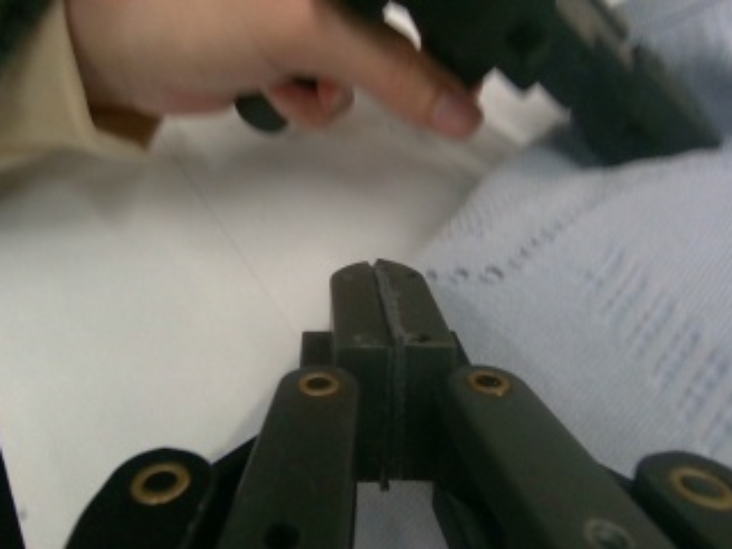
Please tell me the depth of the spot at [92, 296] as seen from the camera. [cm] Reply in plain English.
It's about 19.4cm away.

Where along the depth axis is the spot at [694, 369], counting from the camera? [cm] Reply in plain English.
I'd say 11.2cm.

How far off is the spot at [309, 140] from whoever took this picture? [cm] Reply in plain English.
Roughly 22.1cm.

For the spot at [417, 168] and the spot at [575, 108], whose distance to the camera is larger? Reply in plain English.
Looks like the spot at [417, 168].

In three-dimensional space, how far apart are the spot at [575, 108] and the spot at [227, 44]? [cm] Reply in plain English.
My estimate is 10.3cm.

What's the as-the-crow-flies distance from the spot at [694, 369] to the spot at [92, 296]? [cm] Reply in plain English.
Estimated: 20.0cm.

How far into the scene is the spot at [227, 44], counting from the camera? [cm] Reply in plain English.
The depth is 14.2cm.

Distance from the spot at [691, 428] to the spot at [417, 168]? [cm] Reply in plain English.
I'd say 13.5cm.

